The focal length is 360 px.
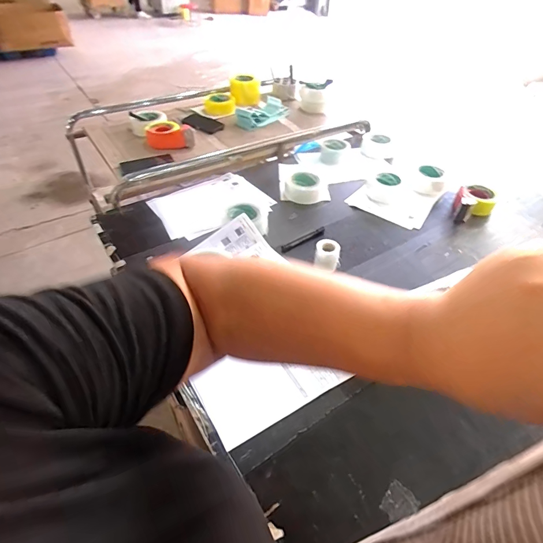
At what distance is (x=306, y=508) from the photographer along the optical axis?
1.677 feet

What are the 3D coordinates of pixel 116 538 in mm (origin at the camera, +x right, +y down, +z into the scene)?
(-77, 133, 178)

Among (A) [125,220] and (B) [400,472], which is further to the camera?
(A) [125,220]

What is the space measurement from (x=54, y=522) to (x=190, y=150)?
127.7 centimetres

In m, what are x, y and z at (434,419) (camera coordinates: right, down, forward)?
(0.261, 0.237, 0.569)

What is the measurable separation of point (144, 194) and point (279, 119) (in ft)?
2.23

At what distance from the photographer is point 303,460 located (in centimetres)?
56.0

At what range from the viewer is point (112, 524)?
0.593 feet

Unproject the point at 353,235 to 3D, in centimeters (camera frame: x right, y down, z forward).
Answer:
(23.7, -10.2, 102.6)

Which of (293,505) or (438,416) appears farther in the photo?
(438,416)

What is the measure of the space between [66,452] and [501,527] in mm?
255

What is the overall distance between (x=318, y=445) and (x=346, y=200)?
75.3 centimetres

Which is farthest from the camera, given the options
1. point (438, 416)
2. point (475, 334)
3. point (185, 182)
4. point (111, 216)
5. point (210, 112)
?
point (210, 112)

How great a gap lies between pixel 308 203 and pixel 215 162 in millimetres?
369

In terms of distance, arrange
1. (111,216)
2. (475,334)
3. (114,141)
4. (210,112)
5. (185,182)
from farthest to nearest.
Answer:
(210,112)
(114,141)
(185,182)
(111,216)
(475,334)

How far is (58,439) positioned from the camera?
0.585 feet

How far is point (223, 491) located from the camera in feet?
0.87

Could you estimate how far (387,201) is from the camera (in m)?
1.08

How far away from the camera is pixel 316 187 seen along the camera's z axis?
1.08 metres

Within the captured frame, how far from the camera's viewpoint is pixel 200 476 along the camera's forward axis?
255 millimetres

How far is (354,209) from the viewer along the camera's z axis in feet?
3.51

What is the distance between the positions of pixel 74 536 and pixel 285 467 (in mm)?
445

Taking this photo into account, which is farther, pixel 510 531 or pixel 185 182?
pixel 185 182
